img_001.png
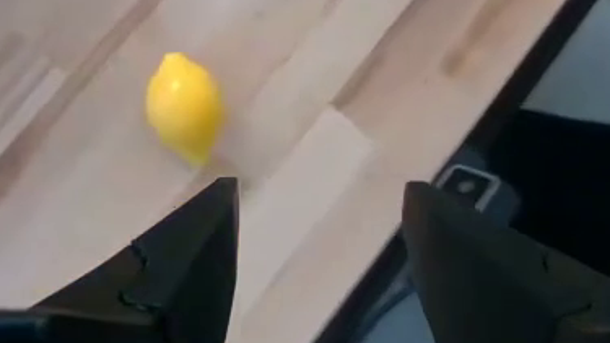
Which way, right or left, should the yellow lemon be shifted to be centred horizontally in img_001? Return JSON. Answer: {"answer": "right"}
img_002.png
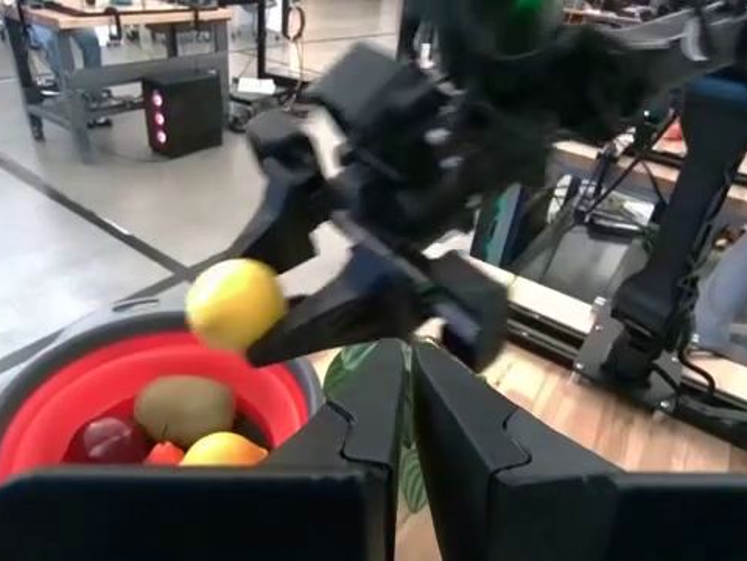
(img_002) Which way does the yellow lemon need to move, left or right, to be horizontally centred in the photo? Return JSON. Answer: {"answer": "right"}
